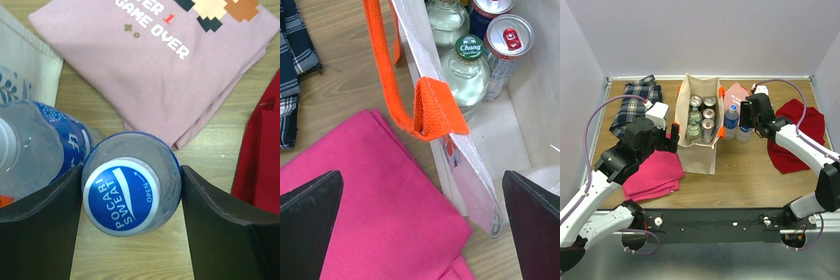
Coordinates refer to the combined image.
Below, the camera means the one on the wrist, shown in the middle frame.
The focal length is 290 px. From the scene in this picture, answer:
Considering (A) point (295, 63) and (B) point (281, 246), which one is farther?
(A) point (295, 63)

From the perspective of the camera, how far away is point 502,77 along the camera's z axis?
1.145 ft

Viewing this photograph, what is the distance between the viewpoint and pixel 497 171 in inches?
15.84

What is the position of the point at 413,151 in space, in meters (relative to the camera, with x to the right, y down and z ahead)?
(-0.008, 0.016, 0.409)

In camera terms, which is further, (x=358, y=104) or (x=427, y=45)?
(x=358, y=104)

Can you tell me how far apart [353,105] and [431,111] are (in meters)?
0.282

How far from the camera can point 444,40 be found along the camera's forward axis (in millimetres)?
320

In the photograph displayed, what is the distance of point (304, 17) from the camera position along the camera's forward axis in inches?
18.32

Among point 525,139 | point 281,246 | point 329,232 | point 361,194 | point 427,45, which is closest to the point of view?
point 281,246

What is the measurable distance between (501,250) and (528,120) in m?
0.179

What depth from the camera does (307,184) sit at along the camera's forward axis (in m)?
0.123

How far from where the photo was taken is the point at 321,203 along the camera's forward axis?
12.4 cm

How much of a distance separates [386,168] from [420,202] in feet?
0.205

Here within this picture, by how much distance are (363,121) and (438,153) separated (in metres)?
0.111

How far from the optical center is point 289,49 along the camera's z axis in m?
0.417

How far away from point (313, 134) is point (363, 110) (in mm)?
86

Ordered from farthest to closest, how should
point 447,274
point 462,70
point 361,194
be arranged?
point 361,194 > point 447,274 > point 462,70

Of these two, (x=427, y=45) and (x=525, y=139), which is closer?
(x=427, y=45)

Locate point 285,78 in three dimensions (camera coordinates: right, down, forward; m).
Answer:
(-0.184, -0.084, 0.403)

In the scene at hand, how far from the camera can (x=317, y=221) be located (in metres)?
0.120

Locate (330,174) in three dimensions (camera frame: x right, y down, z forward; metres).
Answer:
(-0.043, 0.016, 0.139)

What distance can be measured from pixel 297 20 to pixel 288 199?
0.420 metres

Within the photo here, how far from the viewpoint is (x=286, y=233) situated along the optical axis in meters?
0.096
